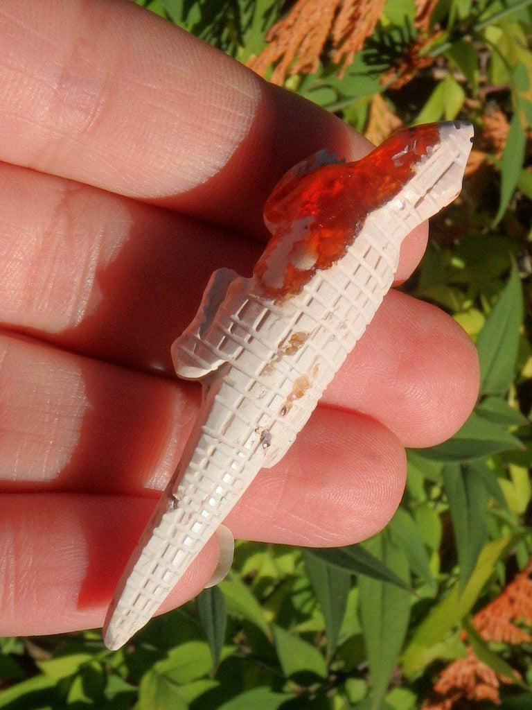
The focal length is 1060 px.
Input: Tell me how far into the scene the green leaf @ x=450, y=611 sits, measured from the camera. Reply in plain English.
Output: The green leaf @ x=450, y=611 is at a depth of 23.5 centimetres.
